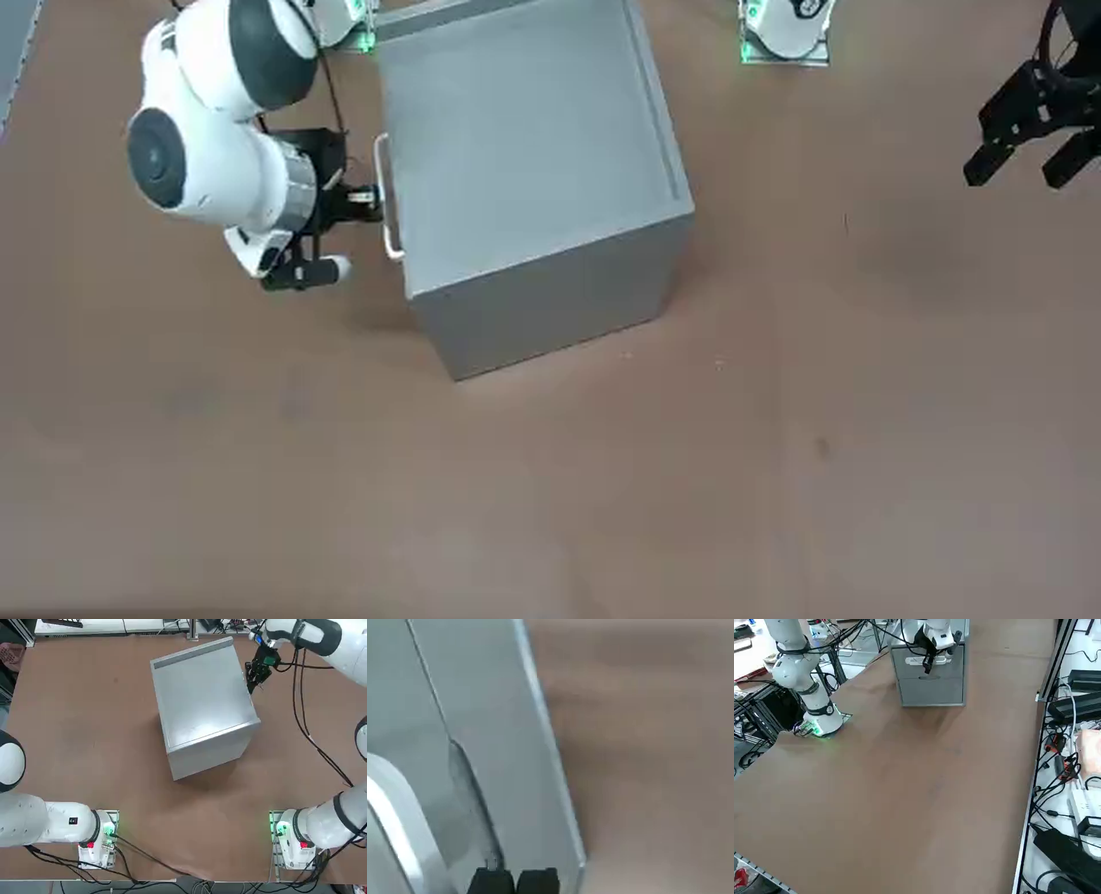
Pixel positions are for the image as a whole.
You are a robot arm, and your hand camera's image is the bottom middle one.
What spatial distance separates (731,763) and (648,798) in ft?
0.272

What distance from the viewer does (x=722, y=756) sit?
1.181ft

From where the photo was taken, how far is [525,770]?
32.6cm

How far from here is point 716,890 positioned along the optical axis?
422 mm

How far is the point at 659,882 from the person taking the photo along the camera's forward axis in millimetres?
436

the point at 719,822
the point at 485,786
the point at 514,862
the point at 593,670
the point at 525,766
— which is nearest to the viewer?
the point at 485,786

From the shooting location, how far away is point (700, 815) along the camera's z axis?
38.9cm

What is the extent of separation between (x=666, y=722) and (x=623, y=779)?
7.2cm

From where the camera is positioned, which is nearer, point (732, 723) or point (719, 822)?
point (732, 723)

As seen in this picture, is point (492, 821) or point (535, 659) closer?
point (492, 821)

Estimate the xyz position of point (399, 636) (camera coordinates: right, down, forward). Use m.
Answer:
(-0.076, -0.060, 0.200)

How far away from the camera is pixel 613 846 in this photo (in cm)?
43.1

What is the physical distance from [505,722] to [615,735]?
4.78 inches

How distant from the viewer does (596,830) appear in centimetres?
42.8

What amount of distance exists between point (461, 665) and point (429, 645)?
32 mm

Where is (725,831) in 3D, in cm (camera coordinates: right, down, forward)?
(17.0, 7.3, 39.0)

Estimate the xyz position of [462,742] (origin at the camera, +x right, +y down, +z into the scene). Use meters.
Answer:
(-0.054, -0.008, 0.242)

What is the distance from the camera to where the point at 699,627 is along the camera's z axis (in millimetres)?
321

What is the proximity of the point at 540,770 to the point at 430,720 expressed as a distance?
157mm

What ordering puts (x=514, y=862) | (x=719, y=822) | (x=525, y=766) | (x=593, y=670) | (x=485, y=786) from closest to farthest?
(x=485, y=786)
(x=514, y=862)
(x=525, y=766)
(x=593, y=670)
(x=719, y=822)

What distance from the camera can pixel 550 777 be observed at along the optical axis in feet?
1.246

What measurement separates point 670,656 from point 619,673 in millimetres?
44
